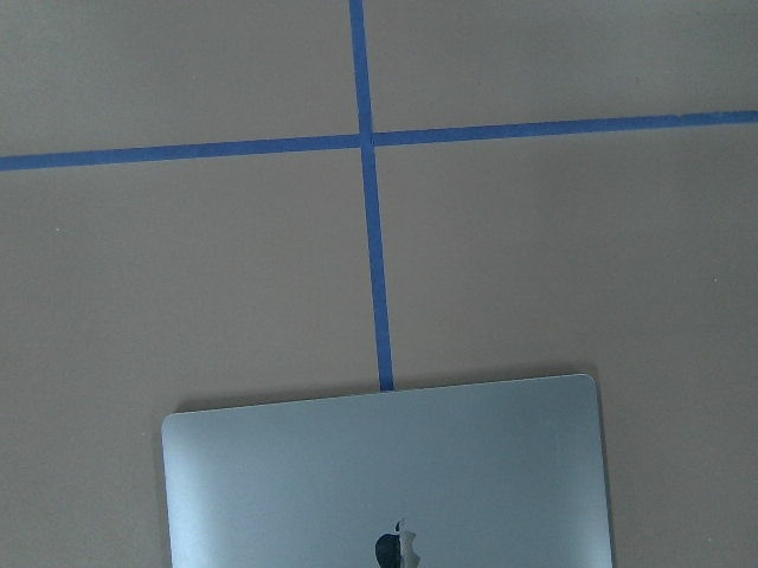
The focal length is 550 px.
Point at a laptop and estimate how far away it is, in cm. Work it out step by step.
Position in the image: (469, 476)
Edge pixels: (168, 504), (603, 470)
Size in pixels = √((603 - 168)² + (504 - 470)²) = 436 px
True size ≈ 30.0 cm
Distance = focal length × true size / size in pixels = 550 × 30.0 / 436 = 37.8 cm
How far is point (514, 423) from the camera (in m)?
0.385
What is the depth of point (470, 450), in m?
0.383
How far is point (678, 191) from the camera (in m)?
0.403
